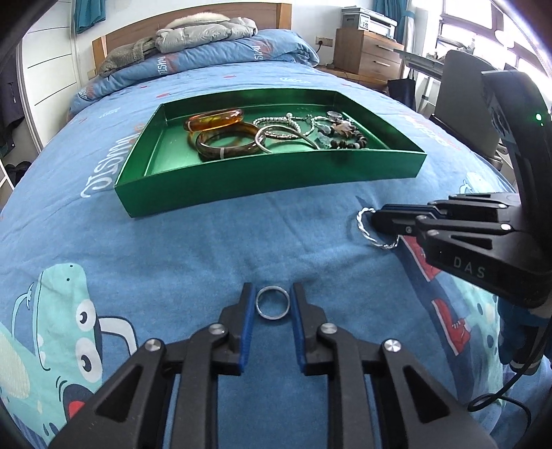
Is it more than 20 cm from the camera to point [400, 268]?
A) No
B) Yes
A
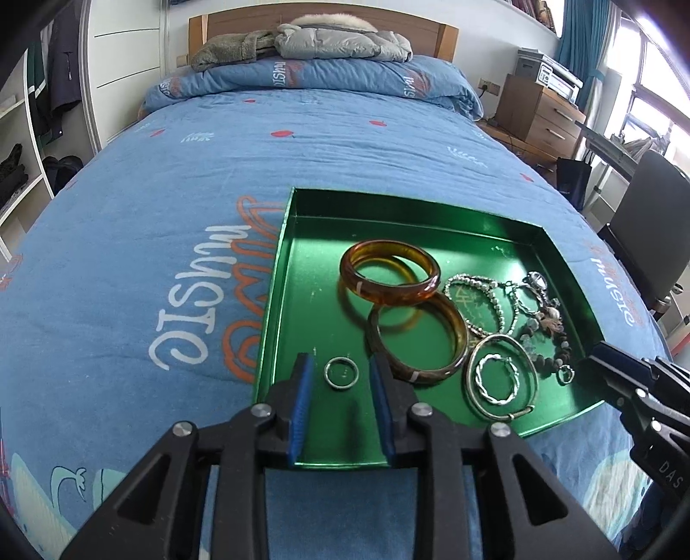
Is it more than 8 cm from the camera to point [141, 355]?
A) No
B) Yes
B
